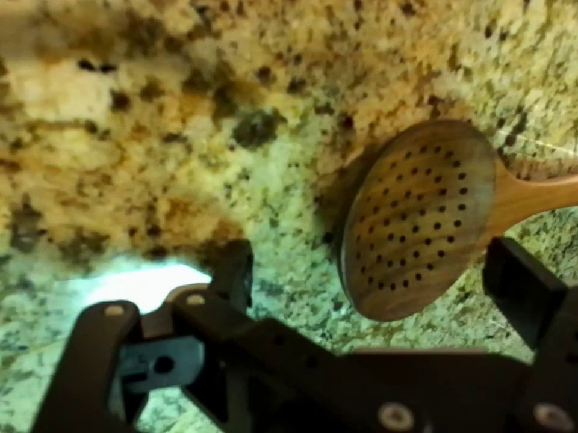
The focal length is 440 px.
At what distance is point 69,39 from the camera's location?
108 millimetres

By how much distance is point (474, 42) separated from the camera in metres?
0.167

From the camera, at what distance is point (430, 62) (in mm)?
161

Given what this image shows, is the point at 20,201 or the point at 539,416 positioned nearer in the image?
the point at 539,416

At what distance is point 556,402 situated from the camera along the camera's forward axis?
72 mm

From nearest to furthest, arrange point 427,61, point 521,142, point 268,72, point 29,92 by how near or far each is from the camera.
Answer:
point 29,92 < point 268,72 < point 427,61 < point 521,142

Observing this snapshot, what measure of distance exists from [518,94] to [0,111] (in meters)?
0.188

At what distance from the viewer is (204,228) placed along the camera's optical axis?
144mm

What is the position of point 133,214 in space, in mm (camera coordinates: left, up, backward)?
(46, 1, -132)

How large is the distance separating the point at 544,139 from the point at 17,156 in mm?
215

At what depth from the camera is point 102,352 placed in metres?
0.090

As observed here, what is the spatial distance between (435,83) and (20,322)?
6.31 inches

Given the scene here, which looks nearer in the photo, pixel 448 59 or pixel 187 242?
pixel 187 242

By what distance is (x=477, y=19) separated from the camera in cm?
16.3

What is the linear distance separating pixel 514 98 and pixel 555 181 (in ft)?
0.165

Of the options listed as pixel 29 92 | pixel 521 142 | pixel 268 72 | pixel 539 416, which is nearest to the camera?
pixel 539 416

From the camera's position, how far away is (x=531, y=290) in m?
0.131

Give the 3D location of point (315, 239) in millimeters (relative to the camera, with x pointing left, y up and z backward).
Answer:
(-10, -9, -168)

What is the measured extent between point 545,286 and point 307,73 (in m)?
0.094

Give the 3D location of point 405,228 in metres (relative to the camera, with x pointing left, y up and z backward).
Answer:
(-0.046, -0.005, -0.174)

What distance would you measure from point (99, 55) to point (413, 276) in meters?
0.139

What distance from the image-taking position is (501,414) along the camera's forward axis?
77 millimetres

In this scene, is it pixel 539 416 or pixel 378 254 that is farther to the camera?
pixel 378 254
